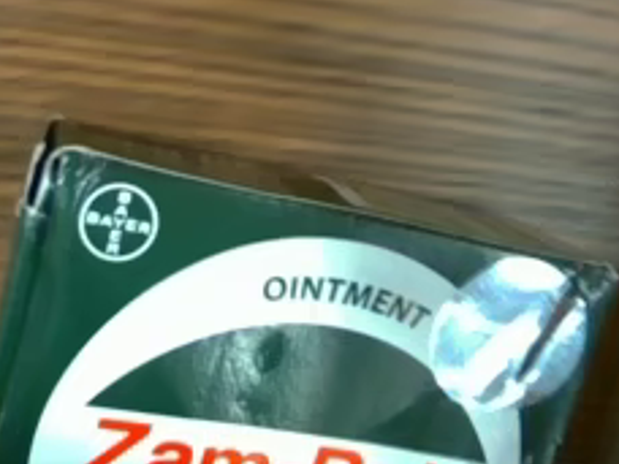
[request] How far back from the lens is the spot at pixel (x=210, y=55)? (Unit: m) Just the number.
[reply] 0.108
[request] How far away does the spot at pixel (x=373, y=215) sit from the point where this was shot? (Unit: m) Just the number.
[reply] 0.100
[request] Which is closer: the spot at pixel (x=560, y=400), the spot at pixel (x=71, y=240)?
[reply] spot at pixel (x=71, y=240)
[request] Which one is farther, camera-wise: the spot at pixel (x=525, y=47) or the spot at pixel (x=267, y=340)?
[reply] spot at pixel (x=525, y=47)
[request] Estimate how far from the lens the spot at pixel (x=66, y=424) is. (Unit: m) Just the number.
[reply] 0.092
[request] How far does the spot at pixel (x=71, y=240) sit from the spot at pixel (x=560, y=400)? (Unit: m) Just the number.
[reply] 0.062
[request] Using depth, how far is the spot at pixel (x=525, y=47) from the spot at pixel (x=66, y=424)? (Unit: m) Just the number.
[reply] 0.075
